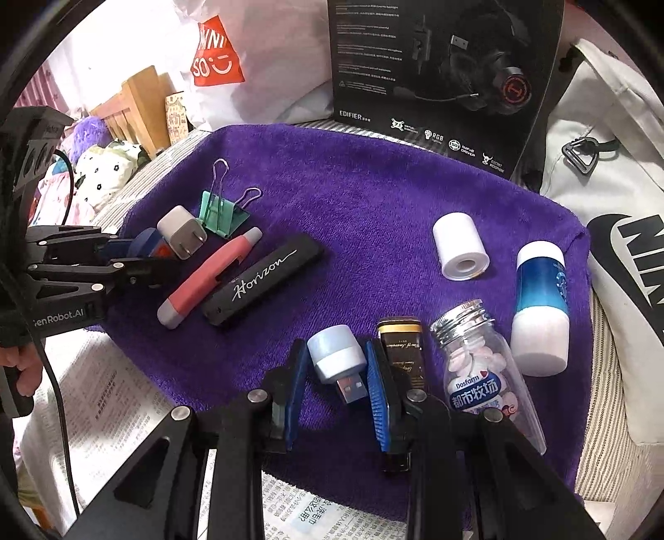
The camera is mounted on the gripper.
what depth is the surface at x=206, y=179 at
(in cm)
19.8 centimeters
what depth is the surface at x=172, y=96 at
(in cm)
44.7 centimeters
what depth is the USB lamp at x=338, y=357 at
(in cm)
10.4 centimeters
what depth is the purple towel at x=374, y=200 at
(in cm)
17.9 centimeters
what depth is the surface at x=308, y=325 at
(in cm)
13.3 centimeters
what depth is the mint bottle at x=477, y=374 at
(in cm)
8.8 centimeters
